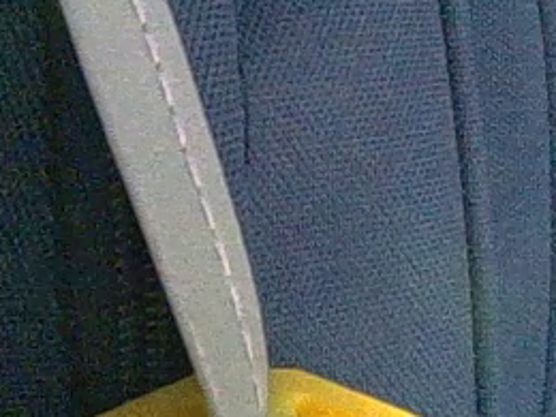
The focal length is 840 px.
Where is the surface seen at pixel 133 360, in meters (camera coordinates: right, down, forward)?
(-0.015, 0.015, 0.088)

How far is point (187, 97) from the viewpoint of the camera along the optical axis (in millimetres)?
70

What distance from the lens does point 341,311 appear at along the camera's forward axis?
0.335ft

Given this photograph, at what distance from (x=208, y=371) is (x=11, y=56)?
3.8cm

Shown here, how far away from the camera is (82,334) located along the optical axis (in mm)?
87

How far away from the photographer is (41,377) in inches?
3.45

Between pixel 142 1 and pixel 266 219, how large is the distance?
3.5 centimetres

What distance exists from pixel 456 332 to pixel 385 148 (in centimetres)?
2.6

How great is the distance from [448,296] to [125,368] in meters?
0.04

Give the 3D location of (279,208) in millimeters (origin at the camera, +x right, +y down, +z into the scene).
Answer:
(0, 0, 97)

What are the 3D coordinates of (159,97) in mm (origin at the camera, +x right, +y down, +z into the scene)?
(-10, -9, 69)

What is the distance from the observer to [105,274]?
86 mm

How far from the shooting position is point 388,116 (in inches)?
4.14

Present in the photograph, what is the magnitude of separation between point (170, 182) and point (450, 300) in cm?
5.4

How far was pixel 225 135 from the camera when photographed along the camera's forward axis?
0.293ft

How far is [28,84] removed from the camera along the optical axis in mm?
84

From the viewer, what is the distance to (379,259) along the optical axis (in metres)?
0.10
